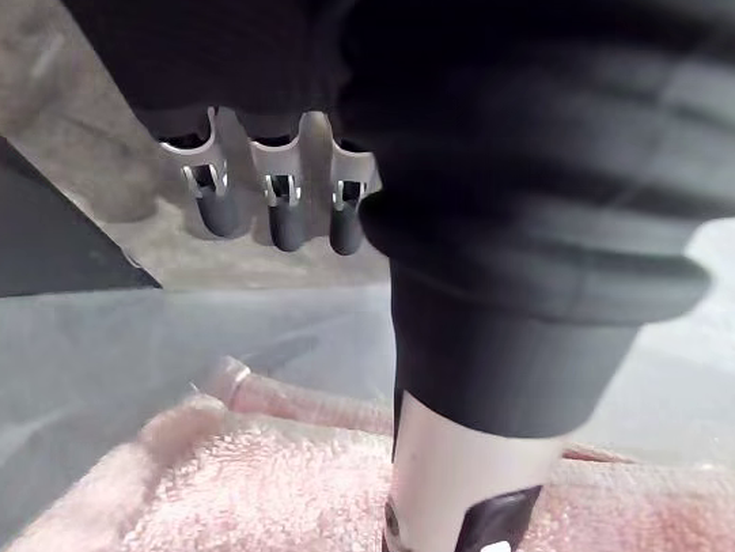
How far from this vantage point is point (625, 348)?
0.203ft

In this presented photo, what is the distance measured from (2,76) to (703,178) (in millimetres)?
191

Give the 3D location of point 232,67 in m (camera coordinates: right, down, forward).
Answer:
(-0.026, -0.039, 0.081)

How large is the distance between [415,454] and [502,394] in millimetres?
23

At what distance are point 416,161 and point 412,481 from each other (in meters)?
0.057

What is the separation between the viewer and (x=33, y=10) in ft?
0.410

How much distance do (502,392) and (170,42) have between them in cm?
8.3

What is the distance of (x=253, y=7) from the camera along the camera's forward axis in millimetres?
65

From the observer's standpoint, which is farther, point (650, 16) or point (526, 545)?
point (526, 545)

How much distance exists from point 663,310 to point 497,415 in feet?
0.089

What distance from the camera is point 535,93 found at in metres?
0.048

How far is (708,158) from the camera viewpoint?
5.1 cm

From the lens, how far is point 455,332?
0.196 ft

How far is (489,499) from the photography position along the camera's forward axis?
0.069 meters

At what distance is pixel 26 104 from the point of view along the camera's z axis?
147 mm

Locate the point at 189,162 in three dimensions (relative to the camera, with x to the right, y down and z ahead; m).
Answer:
(-0.059, -0.037, 0.139)

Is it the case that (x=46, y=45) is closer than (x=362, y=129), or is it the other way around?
(x=362, y=129)

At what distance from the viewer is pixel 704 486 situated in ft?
0.364

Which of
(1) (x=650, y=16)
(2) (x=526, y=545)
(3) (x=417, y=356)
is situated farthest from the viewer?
(2) (x=526, y=545)

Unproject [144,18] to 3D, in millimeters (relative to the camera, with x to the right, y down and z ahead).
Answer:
(-38, -44, 73)

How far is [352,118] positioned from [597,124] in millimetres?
33

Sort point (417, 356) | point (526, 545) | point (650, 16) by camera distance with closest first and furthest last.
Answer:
point (650, 16) < point (417, 356) < point (526, 545)
